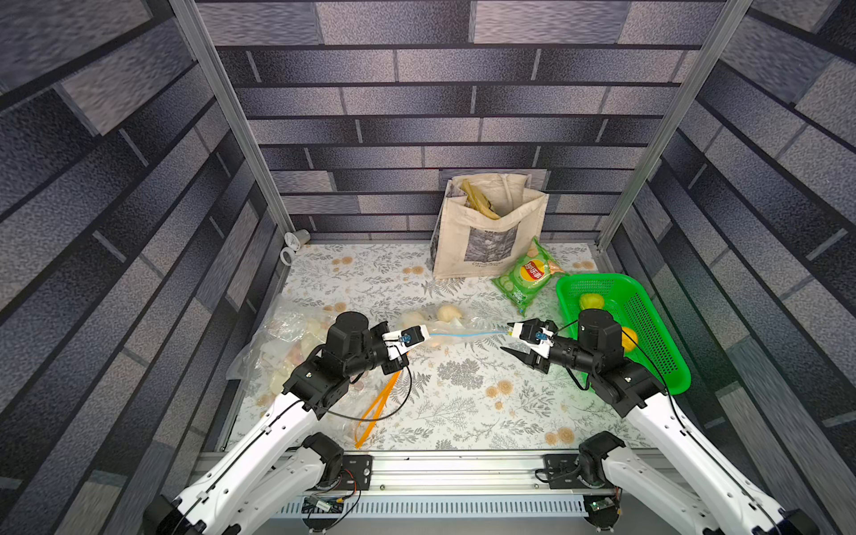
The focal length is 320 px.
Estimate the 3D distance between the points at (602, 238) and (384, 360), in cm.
100.3
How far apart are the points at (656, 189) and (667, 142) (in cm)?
13.3
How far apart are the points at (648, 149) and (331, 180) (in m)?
0.992
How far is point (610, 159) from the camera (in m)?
1.016
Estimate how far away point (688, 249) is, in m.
0.853
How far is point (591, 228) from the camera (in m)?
1.228
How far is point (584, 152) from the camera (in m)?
0.998
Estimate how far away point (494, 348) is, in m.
0.960
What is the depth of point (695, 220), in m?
0.828
